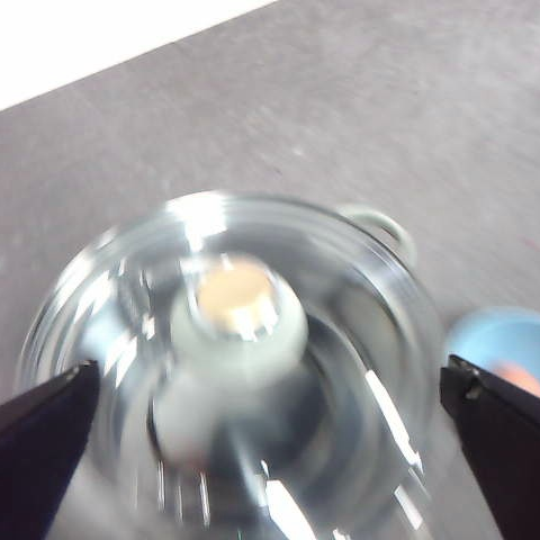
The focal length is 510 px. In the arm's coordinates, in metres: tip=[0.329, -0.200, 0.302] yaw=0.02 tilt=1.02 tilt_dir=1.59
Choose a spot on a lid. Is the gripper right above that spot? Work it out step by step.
Lid: pixel (262, 340)
Where the gripper would land: (275, 525)
Offset right in the picture ~ -0.006 m
Offset up in the picture ~ 0.073 m
Picture right, in the arm's axes = (cos(yaw), sin(yaw)) = (cos(0.02), sin(0.02)) = (1.000, 0.020)
Picture up, in the arm's axes = (-sin(yaw), cos(yaw)) = (-0.020, 1.000)
Move = offset right * picture right + offset up * picture up = -0.006 * (1.000, 0.020) + 0.073 * (-0.020, 1.000) = (-0.007, 0.073) m
New position = tip + move = (0.329, -0.200) + (-0.007, 0.073) = (0.322, -0.127) m
Length of the move = sqrt((-0.007)**2 + 0.073**2) = 0.073 m
Lined up (within 0.02 m)? 0.073 >= 0.02, so no
